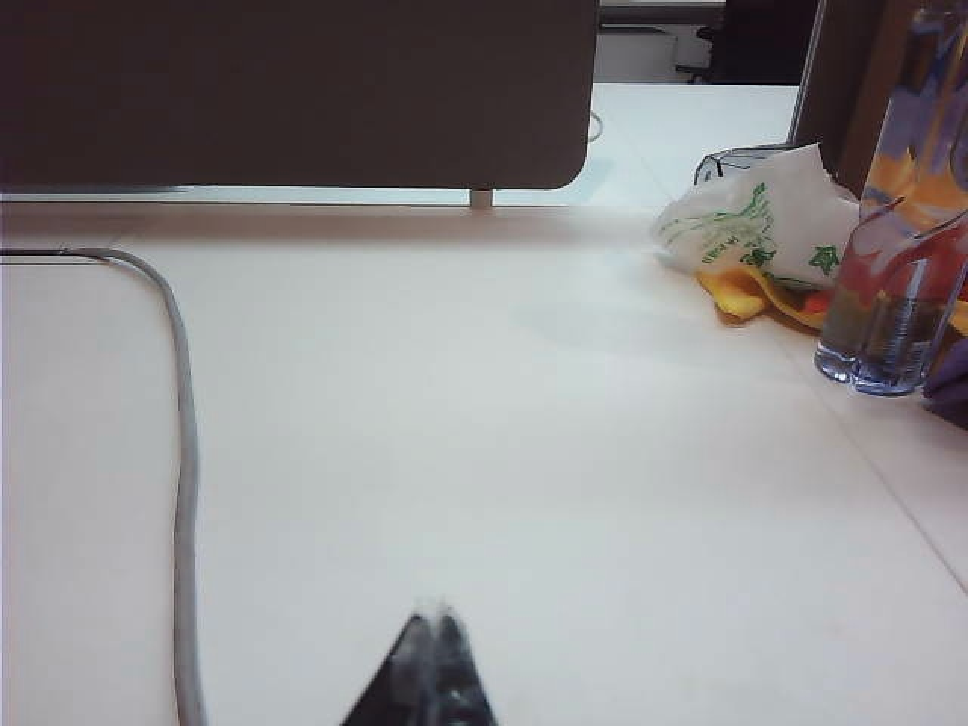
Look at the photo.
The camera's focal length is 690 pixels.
What's the lateral misalignment of the bottle at 893,310 relative to the jaws? Answer in centimetres. Leave out the unit. Positive means right.
23.0

Would the bottle at 893,310 remain out ahead of the end effector after it moves 15 cm forward?
yes

